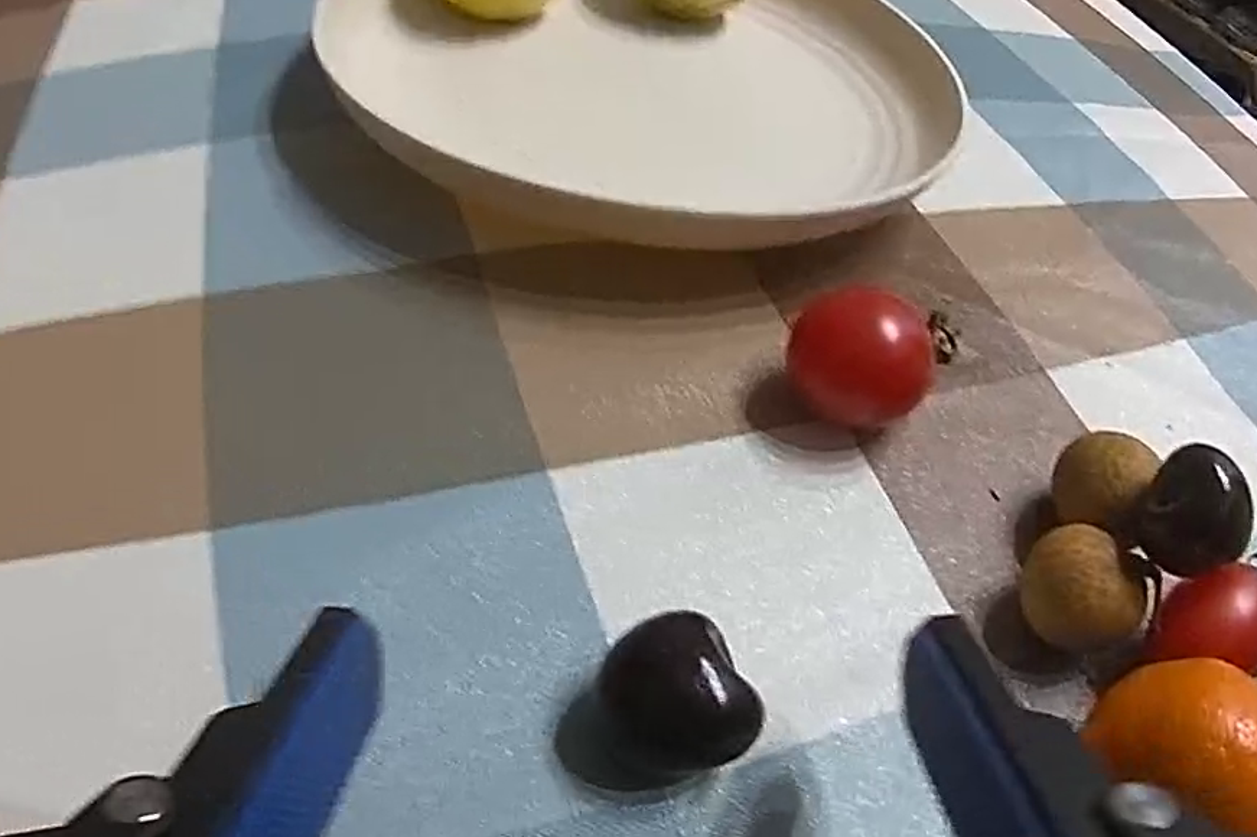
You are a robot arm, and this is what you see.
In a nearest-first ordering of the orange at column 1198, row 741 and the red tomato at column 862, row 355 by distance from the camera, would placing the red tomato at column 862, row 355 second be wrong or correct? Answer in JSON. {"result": "correct"}
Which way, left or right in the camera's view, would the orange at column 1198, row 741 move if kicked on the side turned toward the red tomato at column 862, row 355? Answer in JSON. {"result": "right"}
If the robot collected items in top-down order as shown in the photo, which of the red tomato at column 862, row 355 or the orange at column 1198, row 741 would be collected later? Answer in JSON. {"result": "the orange"}
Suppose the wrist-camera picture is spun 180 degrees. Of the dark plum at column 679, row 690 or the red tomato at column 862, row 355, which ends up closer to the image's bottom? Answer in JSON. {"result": "the red tomato"}
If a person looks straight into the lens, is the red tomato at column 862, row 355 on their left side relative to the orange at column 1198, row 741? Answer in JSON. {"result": "no"}
